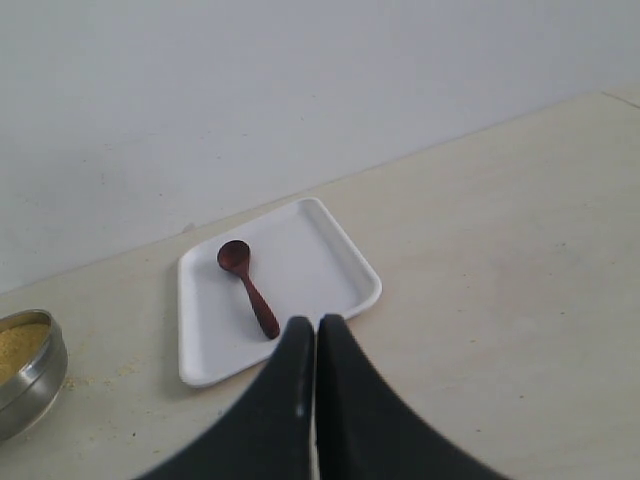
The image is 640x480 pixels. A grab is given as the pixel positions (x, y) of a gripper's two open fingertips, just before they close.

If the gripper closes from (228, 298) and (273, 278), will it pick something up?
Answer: Yes

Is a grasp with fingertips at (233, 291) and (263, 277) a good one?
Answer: Yes

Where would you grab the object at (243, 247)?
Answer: [[237, 294], [264, 281]]

